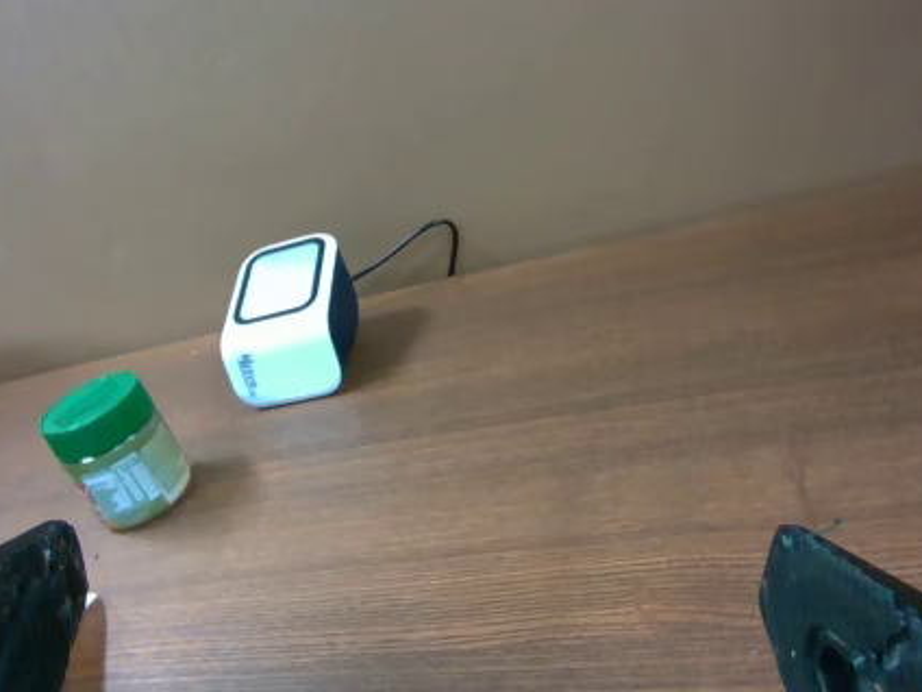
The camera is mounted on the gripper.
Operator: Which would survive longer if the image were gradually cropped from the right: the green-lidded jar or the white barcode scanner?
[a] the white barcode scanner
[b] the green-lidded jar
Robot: b
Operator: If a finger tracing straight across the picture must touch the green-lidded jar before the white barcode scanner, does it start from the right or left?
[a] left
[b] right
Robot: a
